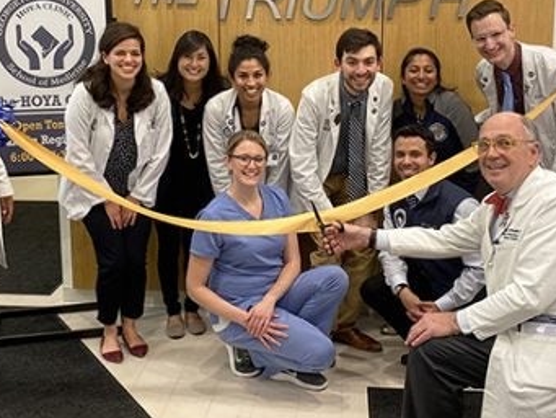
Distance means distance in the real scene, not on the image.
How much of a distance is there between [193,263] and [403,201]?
35.5 inches

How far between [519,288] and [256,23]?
2377mm

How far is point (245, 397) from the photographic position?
146 inches

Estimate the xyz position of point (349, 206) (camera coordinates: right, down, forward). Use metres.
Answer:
(0.26, -0.01, 3.38)

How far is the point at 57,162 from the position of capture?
3.64m

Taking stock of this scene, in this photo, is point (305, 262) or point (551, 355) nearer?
point (551, 355)

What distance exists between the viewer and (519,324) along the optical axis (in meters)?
2.66

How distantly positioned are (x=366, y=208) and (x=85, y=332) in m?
1.66

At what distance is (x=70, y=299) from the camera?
192 inches

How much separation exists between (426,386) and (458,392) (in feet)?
0.33

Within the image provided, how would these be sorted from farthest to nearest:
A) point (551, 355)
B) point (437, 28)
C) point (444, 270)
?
point (437, 28)
point (444, 270)
point (551, 355)

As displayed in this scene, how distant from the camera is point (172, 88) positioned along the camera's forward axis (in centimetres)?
431

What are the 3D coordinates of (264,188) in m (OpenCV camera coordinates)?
(-0.05, -0.08, 3.86)

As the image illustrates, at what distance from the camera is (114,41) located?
386 cm

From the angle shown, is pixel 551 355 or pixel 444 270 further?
pixel 444 270

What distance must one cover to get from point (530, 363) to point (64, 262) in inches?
115

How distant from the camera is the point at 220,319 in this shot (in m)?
3.72

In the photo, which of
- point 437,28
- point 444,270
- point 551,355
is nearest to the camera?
point 551,355

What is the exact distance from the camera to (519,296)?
8.51 ft

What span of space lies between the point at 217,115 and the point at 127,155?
431 mm

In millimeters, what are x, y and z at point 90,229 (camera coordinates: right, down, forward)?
(-814, 89, 4056)

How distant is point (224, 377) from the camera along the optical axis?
3.90 metres
